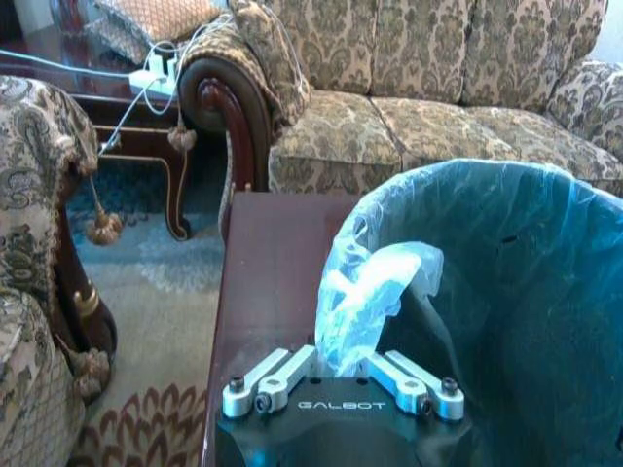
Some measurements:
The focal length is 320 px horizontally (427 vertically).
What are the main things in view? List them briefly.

Sofa, armchair, tables, lined bin, power strip, cushions, gripper

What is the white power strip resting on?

The white power strip is on the dark wooden side table.

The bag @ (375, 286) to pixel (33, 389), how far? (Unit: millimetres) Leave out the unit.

694

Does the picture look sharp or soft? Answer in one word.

Soft

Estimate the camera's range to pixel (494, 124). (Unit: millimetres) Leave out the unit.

1593

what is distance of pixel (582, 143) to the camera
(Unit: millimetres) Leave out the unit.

1471

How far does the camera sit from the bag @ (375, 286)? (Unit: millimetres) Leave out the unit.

184

